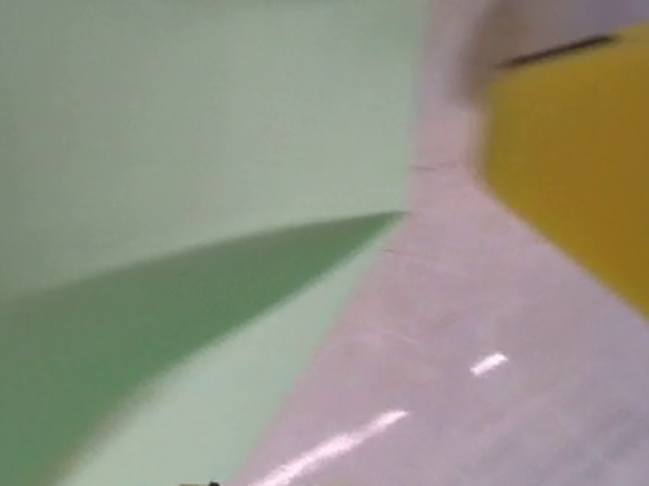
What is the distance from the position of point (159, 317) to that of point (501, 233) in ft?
0.30

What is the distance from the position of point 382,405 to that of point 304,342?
0.03 m

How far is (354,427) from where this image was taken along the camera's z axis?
17.3 cm

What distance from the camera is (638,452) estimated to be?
0.28 metres

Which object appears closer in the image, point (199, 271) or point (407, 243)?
point (199, 271)

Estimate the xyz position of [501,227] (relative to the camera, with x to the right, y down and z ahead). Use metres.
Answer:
(0.042, -0.004, 0.186)

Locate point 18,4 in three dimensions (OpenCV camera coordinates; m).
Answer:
(-0.042, -0.033, 0.100)

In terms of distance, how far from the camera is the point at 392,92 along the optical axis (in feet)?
0.49

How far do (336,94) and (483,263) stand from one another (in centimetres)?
6.6

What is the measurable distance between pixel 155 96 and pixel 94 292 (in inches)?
1.32

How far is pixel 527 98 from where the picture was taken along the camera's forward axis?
0.308 ft

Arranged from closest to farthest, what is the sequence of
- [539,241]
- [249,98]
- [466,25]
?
[249,98]
[466,25]
[539,241]

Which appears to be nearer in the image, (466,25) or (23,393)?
(23,393)

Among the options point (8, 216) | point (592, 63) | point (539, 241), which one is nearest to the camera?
point (592, 63)

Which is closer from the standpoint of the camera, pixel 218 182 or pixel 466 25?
pixel 218 182

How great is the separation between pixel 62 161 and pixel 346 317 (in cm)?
7.2

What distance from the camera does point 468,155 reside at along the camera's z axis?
6.71 inches

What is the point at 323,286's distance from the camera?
0.503 feet

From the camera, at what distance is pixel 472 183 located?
0.17m

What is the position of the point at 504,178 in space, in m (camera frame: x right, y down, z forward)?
(0.023, -0.008, 0.098)

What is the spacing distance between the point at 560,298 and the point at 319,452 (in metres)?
0.09

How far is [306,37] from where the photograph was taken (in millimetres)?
133

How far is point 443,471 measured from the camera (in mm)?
201
